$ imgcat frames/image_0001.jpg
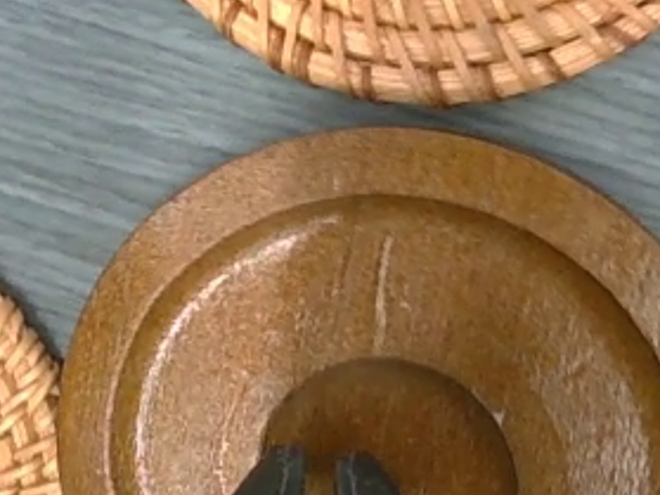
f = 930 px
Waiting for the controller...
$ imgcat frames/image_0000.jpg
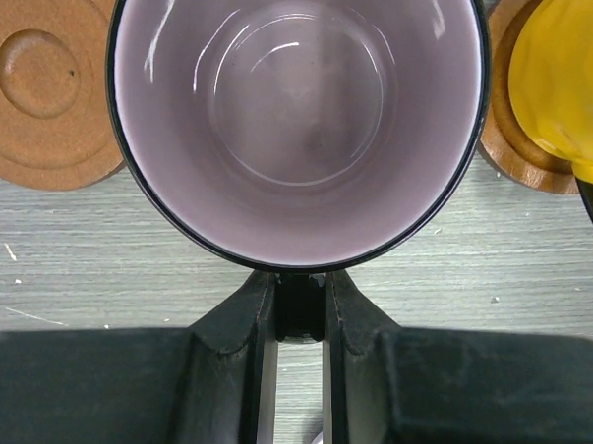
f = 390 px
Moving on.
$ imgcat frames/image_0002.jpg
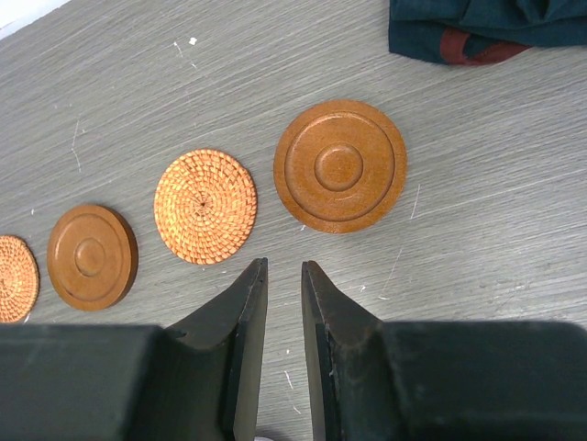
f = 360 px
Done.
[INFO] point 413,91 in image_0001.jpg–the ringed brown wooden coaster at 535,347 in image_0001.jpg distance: 40 millimetres
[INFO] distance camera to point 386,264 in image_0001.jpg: 137 millimetres
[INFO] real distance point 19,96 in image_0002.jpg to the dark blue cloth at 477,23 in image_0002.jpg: 470 millimetres
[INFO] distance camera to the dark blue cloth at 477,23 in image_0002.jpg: 231 millimetres
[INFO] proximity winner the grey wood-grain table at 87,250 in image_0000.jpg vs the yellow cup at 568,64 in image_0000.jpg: the yellow cup
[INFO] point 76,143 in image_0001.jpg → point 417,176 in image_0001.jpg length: 58 millimetres
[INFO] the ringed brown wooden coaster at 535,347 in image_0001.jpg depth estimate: 133 millimetres
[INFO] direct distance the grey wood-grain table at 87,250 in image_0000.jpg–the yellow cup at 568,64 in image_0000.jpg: 236 millimetres
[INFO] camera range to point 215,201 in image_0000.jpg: 103 millimetres
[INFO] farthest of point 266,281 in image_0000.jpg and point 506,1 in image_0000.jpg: point 506,1 in image_0000.jpg
